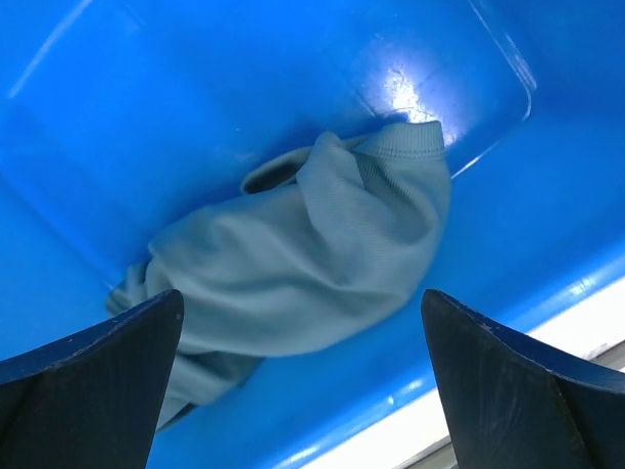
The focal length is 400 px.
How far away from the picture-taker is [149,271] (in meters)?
0.241

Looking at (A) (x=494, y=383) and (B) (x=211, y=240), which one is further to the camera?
(B) (x=211, y=240)

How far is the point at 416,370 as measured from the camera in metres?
0.182

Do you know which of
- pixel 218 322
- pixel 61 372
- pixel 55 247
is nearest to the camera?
pixel 61 372

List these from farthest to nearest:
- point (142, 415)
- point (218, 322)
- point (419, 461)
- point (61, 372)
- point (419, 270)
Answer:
1. point (419, 461)
2. point (218, 322)
3. point (419, 270)
4. point (142, 415)
5. point (61, 372)

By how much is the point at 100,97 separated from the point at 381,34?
0.184 m

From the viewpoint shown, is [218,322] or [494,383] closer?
[494,383]

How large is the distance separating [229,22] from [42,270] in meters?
0.211

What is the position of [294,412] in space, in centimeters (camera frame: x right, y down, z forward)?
(-1.0, 9.7, 21.7)

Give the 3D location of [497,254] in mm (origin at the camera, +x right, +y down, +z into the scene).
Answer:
(93, 10, 200)

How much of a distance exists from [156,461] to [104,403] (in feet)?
0.719

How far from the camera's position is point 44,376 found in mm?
70

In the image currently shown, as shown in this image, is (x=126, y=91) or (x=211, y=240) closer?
(x=211, y=240)

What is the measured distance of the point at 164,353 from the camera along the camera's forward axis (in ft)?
0.422

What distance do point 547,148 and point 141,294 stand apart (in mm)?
254

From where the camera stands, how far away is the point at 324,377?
0.714ft

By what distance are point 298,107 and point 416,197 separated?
0.106 meters

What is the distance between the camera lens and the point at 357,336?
0.218 metres

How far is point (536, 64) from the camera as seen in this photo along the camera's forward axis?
230 millimetres

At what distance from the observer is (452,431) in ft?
0.386

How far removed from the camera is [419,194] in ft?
0.647

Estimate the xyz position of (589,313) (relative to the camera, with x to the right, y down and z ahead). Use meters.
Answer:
(0.214, 0.061, 0.305)

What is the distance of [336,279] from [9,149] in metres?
0.249
